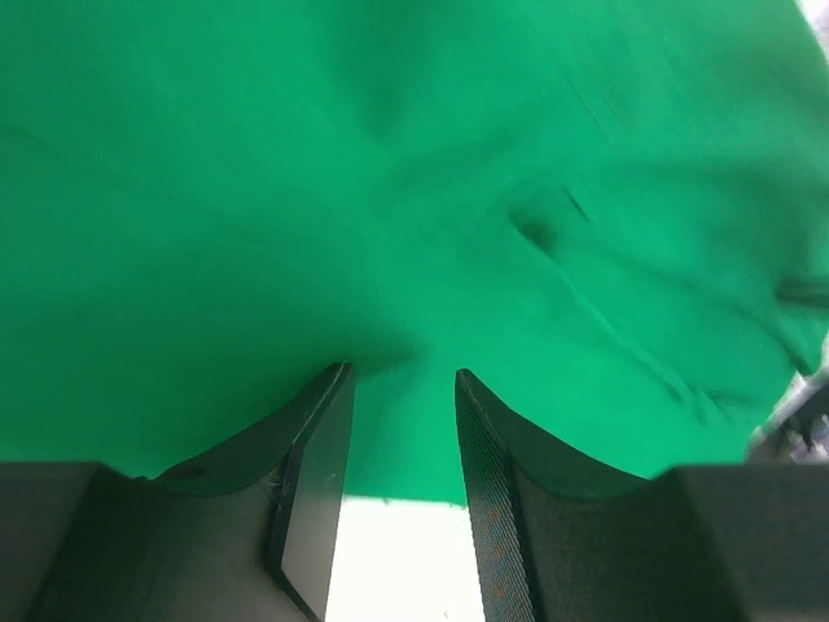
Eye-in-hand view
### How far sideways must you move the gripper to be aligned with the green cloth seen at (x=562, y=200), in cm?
5.9 centimeters right.

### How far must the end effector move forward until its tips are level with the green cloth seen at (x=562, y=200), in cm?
About 6.9 centimeters.

